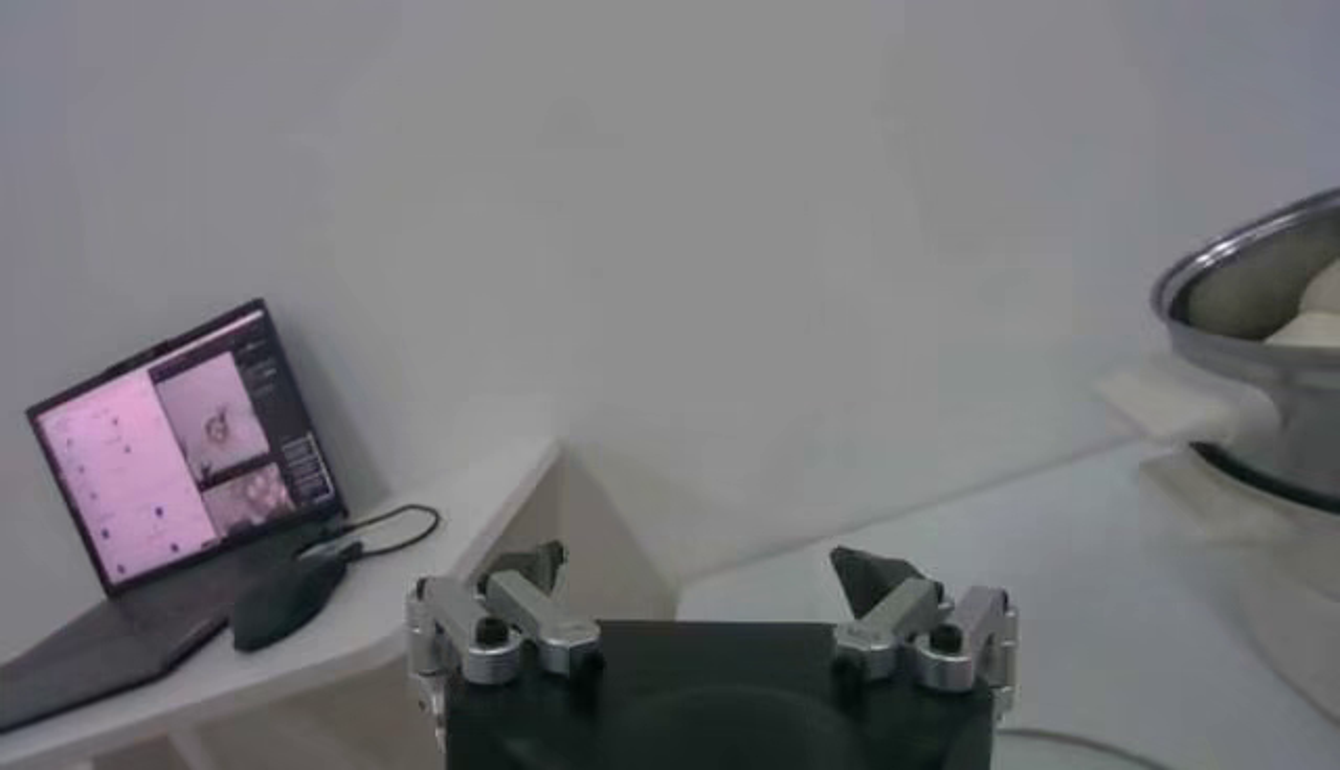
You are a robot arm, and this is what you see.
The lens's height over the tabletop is 37.3 cm.
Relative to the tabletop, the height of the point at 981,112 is 33.1 cm.
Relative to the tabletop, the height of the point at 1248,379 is 20.2 cm.
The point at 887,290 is 21.7 cm above the tabletop.
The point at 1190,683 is 0.0 cm above the tabletop.
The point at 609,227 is 37.4 cm above the tabletop.
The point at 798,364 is 18.2 cm above the tabletop.
